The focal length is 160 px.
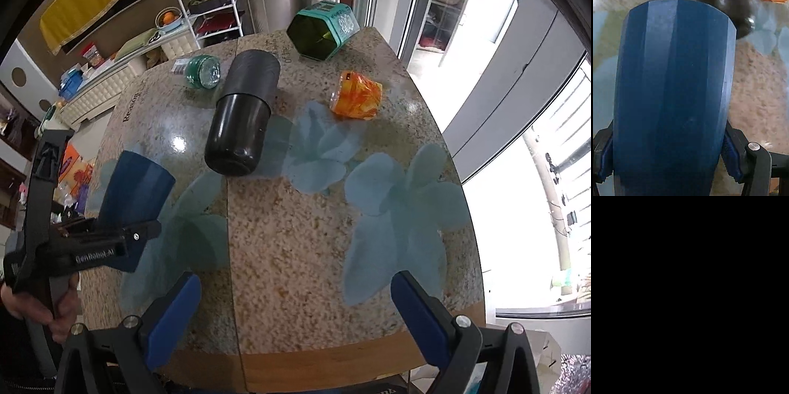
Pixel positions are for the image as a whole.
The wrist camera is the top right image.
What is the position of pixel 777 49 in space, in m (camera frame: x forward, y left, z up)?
(0.257, -0.159, 0.081)

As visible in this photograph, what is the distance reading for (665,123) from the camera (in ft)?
0.22

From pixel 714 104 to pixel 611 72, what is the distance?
0.13 metres

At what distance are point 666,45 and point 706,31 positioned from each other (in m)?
0.02

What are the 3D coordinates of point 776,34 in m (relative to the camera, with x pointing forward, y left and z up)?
(0.261, -0.166, 0.111)

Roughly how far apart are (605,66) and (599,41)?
0.102 feet

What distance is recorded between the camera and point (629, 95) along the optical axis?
0.07 m

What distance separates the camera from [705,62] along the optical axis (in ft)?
0.23

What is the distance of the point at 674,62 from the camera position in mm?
68

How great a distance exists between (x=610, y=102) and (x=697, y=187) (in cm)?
12.6

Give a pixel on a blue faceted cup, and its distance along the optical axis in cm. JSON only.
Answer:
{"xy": [673, 103], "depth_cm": 6.8}

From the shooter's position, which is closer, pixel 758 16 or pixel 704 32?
pixel 704 32

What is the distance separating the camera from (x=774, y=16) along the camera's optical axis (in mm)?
266

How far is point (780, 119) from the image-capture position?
0.814 ft

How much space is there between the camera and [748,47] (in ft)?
0.76

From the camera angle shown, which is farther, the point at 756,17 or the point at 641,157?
the point at 756,17

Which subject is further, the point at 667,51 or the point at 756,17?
the point at 756,17

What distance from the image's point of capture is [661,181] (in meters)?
0.07
